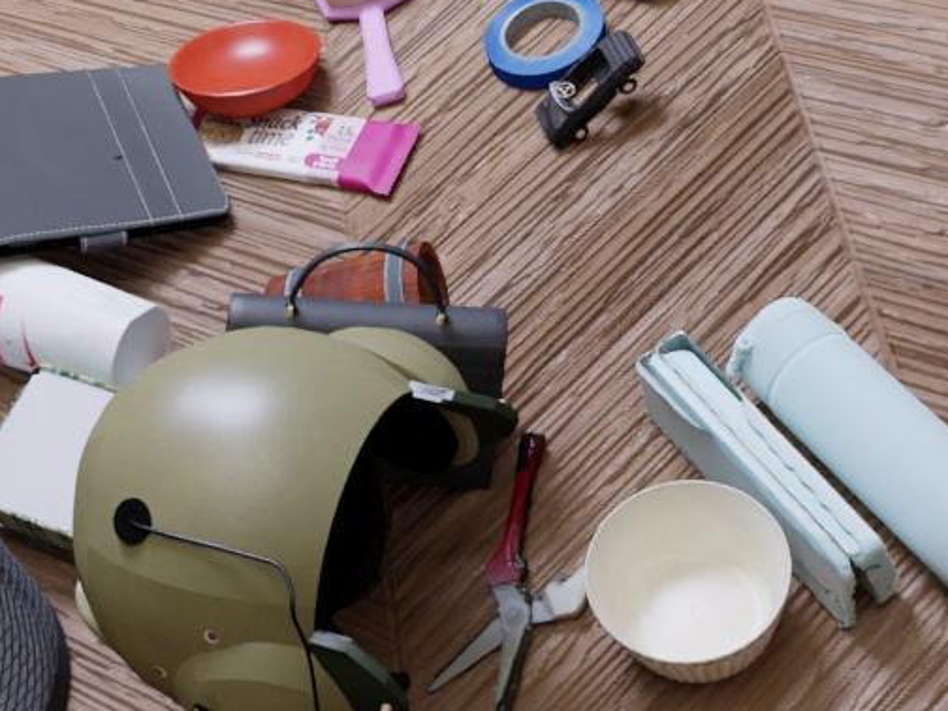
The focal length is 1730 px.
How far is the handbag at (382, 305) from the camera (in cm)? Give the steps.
Edges: (234, 293), (489, 485)
True size ~ 19.3 cm
Size in pixels = sqrt((489 - 234)**2 + (485 - 293)**2) = 319 px
Depth = focal length * true size / size in pixels = 1730 * 19.3 / 319 = 104.7 cm
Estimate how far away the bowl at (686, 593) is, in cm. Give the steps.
Edges: (585, 578), (792, 578)
True size ~ 11.9 cm
Size in pixels = 792 - 585 = 207 px
Depth = focal length * true size / size in pixels = 1730 * 11.9 / 207 = 99.5 cm
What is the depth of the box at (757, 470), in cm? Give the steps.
Edges: (648, 351), (882, 603)
True size ~ 20.2 cm
Size in pixels = sqrt((882 - 648)**2 + (603 - 351)**2) = 344 px
Depth = focal length * true size / size in pixels = 1730 * 20.2 / 344 = 101.6 cm
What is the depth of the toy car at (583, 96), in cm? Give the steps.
Edges: (542, 131), (638, 45)
True size ~ 9.3 cm
Size in pixels = sqrt((638 - 542)**2 + (131 - 45)**2) = 129 px
Depth = focal length * true size / size in pixels = 1730 * 9.3 / 129 = 124.7 cm
